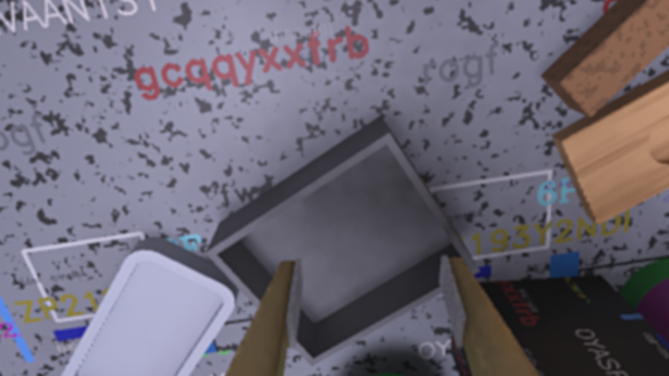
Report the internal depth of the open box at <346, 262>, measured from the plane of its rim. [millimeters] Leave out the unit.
27
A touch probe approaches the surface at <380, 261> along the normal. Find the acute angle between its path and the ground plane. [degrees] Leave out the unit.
90
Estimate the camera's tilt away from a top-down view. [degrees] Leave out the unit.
22
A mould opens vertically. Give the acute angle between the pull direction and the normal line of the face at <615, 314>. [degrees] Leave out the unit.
90
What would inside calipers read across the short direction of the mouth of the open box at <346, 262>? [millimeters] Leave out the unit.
72
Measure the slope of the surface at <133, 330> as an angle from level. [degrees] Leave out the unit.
0
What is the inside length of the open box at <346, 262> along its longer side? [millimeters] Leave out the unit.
88
